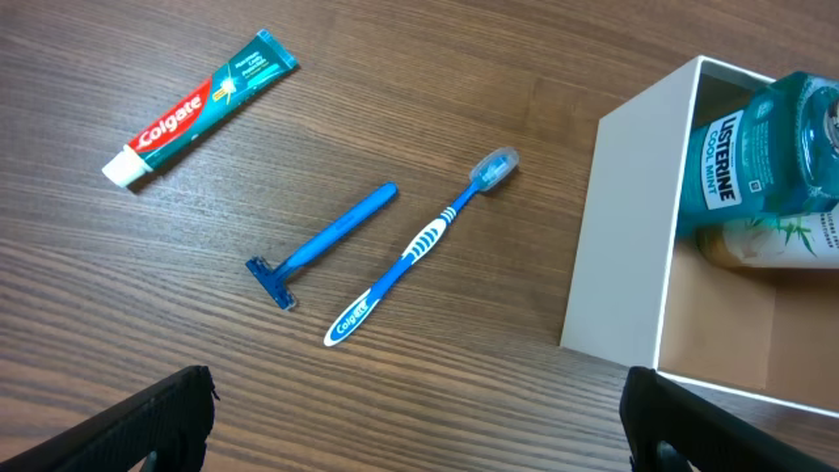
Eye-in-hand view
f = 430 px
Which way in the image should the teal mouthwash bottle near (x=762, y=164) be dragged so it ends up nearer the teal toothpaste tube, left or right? left
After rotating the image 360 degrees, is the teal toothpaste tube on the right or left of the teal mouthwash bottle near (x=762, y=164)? left
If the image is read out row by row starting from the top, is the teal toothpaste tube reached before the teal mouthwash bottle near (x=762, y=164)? yes
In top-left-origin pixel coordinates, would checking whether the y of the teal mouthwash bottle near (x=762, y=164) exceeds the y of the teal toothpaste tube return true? yes
